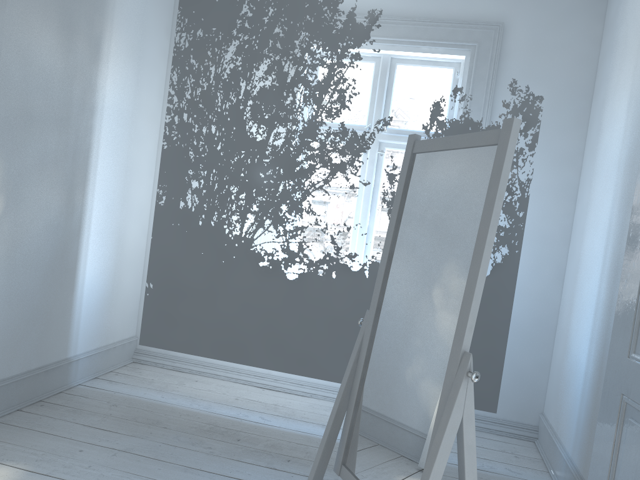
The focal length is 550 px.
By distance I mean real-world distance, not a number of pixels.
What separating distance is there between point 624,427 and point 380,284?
85 centimetres

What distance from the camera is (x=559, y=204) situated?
3.40m

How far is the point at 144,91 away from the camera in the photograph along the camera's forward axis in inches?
145

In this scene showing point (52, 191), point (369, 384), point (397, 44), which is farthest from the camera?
point (397, 44)

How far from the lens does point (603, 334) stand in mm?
2519

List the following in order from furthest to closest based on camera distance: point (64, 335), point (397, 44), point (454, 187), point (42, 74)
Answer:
point (397, 44)
point (64, 335)
point (42, 74)
point (454, 187)

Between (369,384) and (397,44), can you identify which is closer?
(369,384)

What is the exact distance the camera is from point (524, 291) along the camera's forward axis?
11.3 ft

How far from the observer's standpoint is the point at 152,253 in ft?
11.1

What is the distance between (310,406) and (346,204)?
136 cm

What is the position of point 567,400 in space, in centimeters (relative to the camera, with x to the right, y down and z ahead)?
(132, 80, 294)

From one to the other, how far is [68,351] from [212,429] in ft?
3.38

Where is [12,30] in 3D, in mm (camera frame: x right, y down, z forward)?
(-1404, -1005, 2533)

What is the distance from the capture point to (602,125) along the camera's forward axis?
3.05 metres

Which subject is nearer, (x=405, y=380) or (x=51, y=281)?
(x=405, y=380)

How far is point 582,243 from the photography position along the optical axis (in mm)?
3097

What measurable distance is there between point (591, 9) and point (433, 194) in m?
2.48

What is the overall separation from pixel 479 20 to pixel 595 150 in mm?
1093

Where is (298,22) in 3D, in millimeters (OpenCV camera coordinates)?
(-123, -1300, 3169)

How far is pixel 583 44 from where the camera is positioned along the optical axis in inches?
132

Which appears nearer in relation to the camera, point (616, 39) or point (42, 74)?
point (42, 74)

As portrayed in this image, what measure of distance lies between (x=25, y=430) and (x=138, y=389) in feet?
2.71

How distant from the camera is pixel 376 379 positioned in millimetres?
1731
